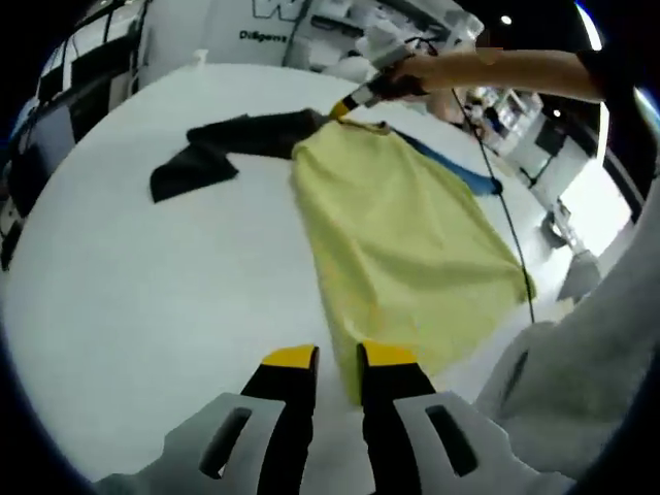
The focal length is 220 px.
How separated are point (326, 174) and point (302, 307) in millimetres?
159

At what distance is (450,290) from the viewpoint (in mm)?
202

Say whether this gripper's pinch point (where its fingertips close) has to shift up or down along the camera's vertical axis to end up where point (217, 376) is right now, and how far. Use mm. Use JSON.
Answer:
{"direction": "down", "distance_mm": 26}

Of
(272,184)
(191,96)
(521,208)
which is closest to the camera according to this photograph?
(272,184)

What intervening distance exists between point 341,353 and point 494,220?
1.440ft

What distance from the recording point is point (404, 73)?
0.824 ft

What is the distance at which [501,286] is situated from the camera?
24.0 centimetres

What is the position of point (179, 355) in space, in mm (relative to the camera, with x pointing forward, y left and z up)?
(99, 96, -66)

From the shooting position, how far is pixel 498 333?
187 mm

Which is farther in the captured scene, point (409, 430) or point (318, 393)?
point (318, 393)

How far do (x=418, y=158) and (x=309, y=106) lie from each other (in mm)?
292

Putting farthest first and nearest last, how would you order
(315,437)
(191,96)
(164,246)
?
1. (191,96)
2. (164,246)
3. (315,437)

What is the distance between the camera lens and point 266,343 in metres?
0.12

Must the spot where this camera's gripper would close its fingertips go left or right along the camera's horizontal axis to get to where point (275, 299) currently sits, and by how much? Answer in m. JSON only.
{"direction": "left", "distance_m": 0.039}

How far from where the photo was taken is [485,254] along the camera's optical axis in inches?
10.49

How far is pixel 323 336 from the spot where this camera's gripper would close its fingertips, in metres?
0.02

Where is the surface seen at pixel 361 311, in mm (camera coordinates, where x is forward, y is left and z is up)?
(159, -19, -47)

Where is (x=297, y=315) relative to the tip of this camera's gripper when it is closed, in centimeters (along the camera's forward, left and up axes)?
(2.0, 2.3, 0.5)

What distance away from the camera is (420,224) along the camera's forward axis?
0.823 feet

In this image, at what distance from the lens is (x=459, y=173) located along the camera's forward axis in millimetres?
412

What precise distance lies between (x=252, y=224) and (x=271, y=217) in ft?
0.07

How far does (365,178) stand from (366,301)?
0.17 m

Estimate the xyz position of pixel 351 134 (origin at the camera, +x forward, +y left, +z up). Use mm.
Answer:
(338, -27, 195)

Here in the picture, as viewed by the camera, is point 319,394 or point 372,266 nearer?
point 319,394

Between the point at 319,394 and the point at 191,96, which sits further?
the point at 191,96

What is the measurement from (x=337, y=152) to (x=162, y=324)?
0.928 ft

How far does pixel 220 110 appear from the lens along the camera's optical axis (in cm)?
32.7
